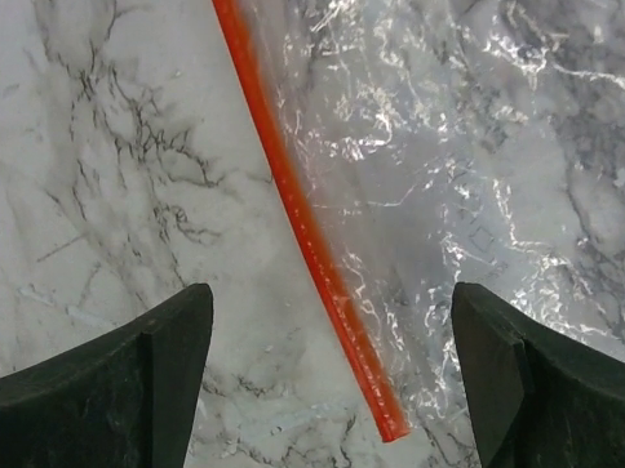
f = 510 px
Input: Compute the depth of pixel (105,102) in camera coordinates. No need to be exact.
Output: ~25 cm
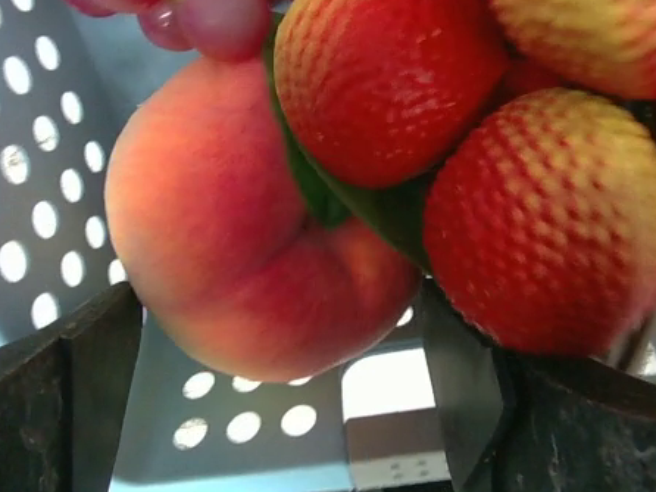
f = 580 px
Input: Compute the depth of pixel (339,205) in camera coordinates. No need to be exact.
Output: ~12 cm
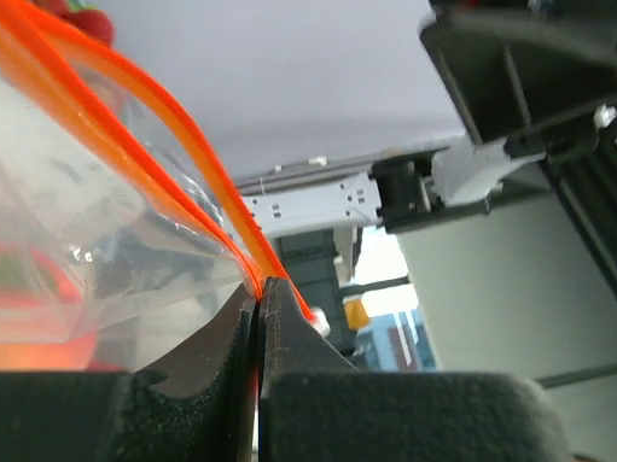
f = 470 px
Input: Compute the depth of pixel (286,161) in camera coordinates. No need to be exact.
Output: ~100 cm
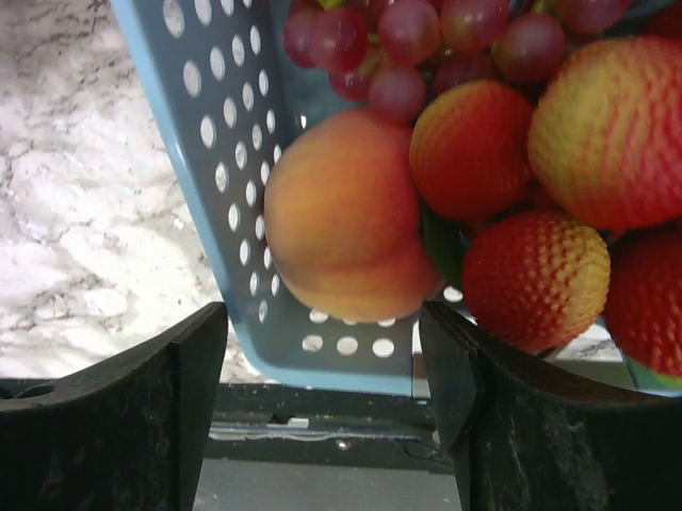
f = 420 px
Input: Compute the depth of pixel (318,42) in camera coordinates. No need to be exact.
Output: ~13 cm
